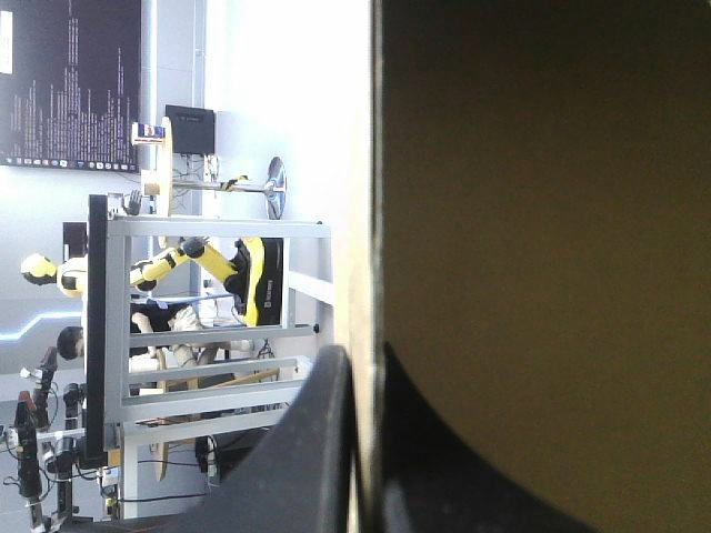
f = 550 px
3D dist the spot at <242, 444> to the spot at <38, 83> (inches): 170
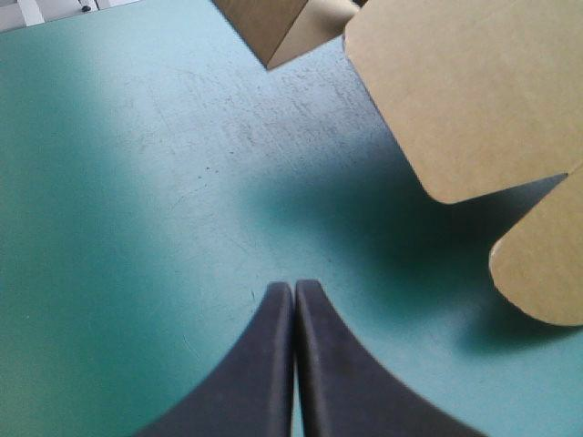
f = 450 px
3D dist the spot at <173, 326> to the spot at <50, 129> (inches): 12
